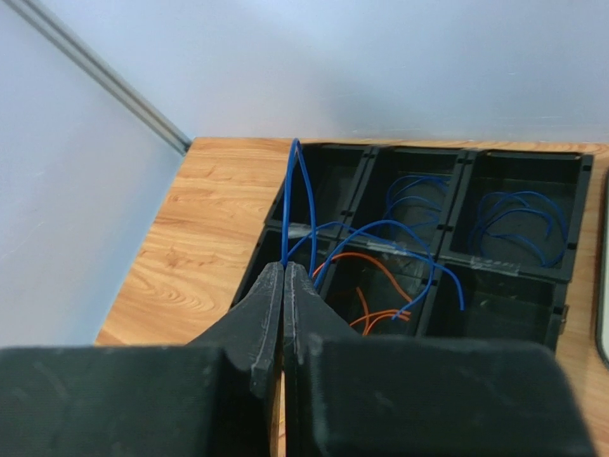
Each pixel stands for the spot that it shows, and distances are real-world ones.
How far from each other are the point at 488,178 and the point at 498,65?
14.8cm

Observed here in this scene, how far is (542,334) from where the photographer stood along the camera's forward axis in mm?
443

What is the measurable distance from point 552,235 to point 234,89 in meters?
0.496

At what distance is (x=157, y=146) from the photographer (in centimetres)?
86.5

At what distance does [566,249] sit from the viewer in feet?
1.296

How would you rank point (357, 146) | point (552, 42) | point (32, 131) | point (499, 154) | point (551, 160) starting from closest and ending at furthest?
point (552, 42) < point (551, 160) < point (499, 154) < point (357, 146) < point (32, 131)

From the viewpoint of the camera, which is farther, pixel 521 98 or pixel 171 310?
pixel 171 310

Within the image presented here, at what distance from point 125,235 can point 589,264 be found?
0.772m

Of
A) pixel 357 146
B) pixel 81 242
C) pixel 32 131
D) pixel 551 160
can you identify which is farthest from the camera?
pixel 81 242

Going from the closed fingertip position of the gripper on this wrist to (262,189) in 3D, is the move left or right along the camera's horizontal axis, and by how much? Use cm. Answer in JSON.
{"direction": "left", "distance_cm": 6.7}

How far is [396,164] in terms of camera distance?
0.595 m

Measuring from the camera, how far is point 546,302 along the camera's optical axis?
441mm

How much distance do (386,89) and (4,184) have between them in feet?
2.020

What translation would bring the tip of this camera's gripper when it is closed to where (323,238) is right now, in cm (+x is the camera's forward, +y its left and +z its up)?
(37.5, -3.2, 0.4)

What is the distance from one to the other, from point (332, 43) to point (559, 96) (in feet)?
0.862

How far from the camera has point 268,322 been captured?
0.296ft

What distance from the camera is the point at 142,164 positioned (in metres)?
0.840

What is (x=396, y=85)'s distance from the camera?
1.746 feet

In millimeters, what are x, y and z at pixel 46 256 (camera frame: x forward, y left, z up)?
(706, 463, -51)

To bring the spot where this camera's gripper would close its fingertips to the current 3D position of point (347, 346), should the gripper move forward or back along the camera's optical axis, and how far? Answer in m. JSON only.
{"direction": "back", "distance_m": 0.115}

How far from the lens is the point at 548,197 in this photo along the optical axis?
50.3 cm

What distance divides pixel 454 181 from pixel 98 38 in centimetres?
60.4

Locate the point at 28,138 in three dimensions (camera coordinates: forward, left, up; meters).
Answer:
(0.657, 0.464, 0.152)

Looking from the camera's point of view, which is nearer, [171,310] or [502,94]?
[502,94]

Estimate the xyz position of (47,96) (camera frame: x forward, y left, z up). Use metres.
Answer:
(0.673, 0.441, 0.227)

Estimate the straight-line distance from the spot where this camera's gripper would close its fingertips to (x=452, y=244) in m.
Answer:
0.350

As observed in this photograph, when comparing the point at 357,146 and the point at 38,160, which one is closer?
the point at 357,146
